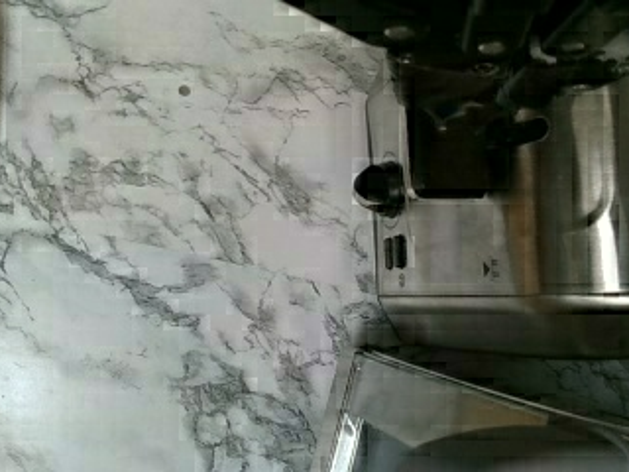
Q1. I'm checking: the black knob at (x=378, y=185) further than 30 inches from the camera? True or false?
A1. False

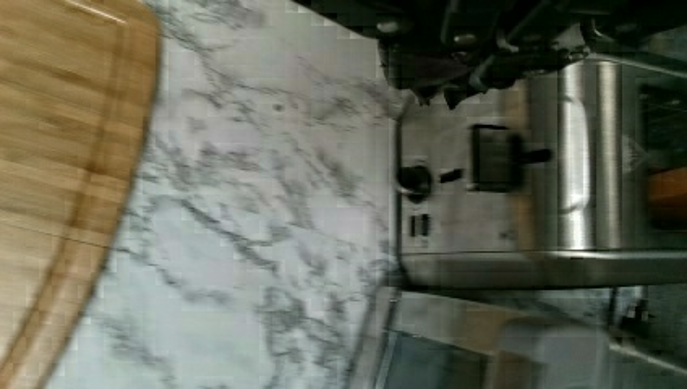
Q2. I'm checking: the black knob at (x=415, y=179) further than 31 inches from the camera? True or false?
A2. False

